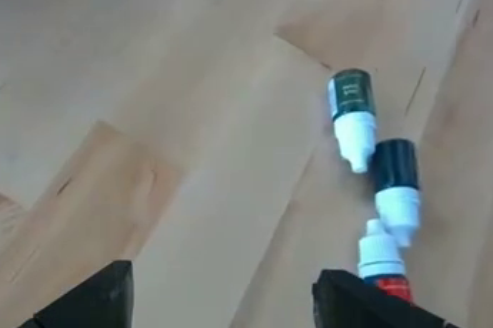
Determine the physical width of the small bottle near (350,99). Answer: To fit around the small bottle near (350,99), the fingers should spread 1.8 centimeters.
Camera distance of the white cap near (355,126)? Answer: The estimated depth of the white cap near (355,126) from the camera is 21.1 centimeters.
Planning a pinch grasp on the white cap near (355,126): how wide is it? Answer: The span of the white cap near (355,126) from edge to edge is 1.6 centimeters.
Next: overall length of the small bottle near (350,99). Answer: A ruler laid along the small bottle near (350,99) would read about 5.0 centimeters.
What is the depth value of the small bottle near (350,99)? Answer: Relative to the camera, the small bottle near (350,99) sits at a depth of 21.6 centimeters.
The white cap near (355,126) — real length? Answer: The length of the white cap near (355,126) is about 2.7 centimeters.
